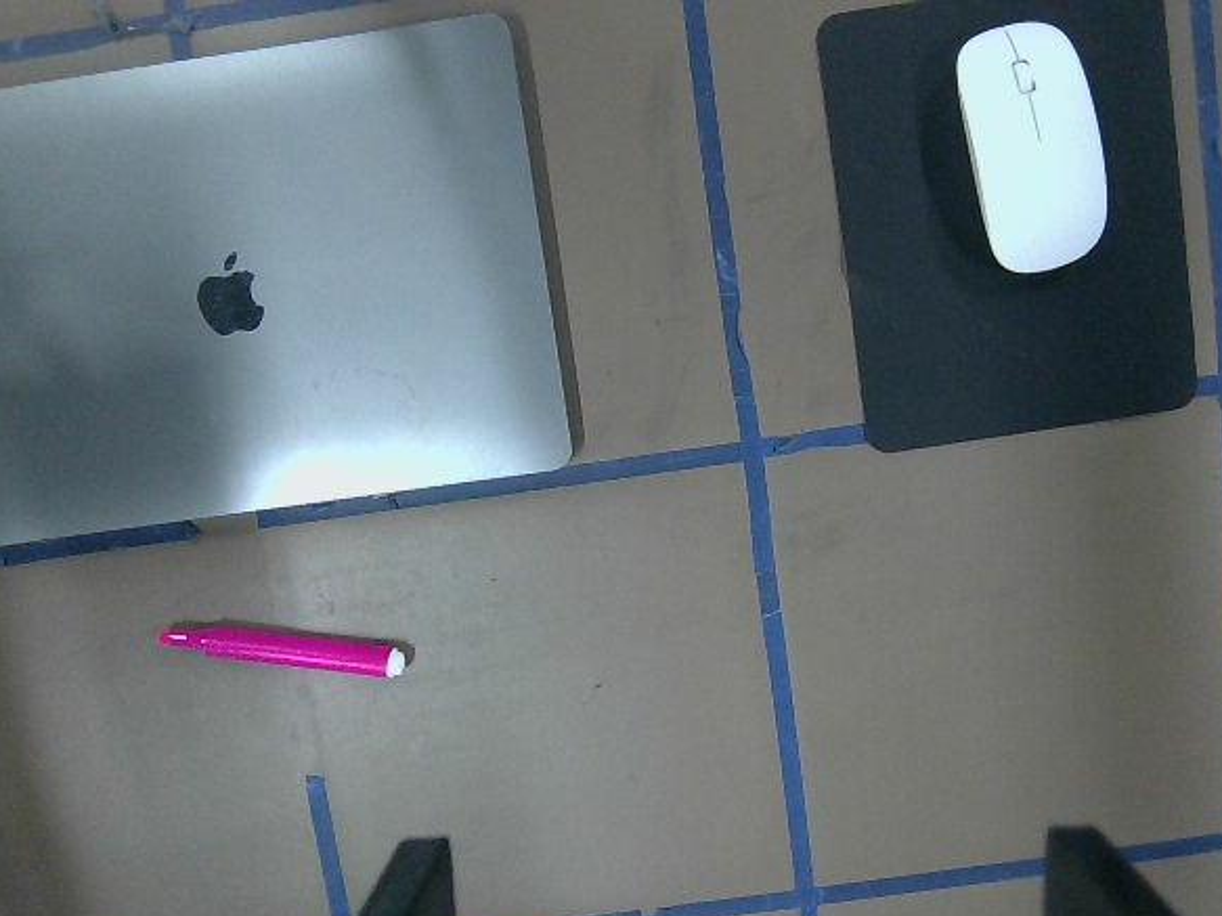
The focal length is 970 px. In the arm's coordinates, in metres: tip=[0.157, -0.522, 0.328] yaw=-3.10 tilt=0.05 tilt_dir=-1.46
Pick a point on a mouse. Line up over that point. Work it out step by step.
Mouse: at (1028, 105)
Spot straight below the gripper: (699, 574)
Offset right in the picture ≈ 0.153 m
Offset up in the picture ≈ 0.216 m
Picture right, in the arm's axes = (cos(yaw), sin(yaw)) = (cos(-3.10), sin(-3.10)) = (-0.999, -0.042)
Picture up, in the arm's axes = (-sin(yaw), cos(yaw)) = (0.042, -0.999)
Move = offset right × picture right + offset up × picture up = 0.153 × (-0.999, -0.042) + 0.216 × (0.042, -0.999) = (-0.144, -0.222) m
Goal = tip + move = (0.157, -0.522) + (-0.144, -0.222) = (0.013, -0.744) m
Length of the move = √((-0.144)² + (-0.222)²) = 0.265 m
Lined up to begin with (within 0.02 m)? 0.265 ≥ 0.02, so no
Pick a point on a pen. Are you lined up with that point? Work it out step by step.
Pen: at (216, 640)
Spot straight below the gripper: (699, 574)
Offset right in the picture ≈ -0.245 m
Offset up in the picture ≈ -0.028 m
Picture right, in the arm's axes = (cos(yaw), sin(yaw)) = (cos(-3.10), sin(-3.10)) = (-0.999, -0.042)
Picture up, in the arm's axes = (-sin(yaw), cos(yaw)) = (0.042, -0.999)
Move = offset right × picture right + offset up × picture up = -0.245 × (-0.999, -0.042) + (-0.028) × (0.042, -0.999) = (0.244, 0.038) m
Goal = tip + move = (0.157, -0.522) + (0.244, 0.038) = (0.401, -0.484) m
Length of the move = √(0.244² + 0.038²) = 0.247 m
Lined up (within 0.02 m)? 0.247 ≥ 0.02, so no
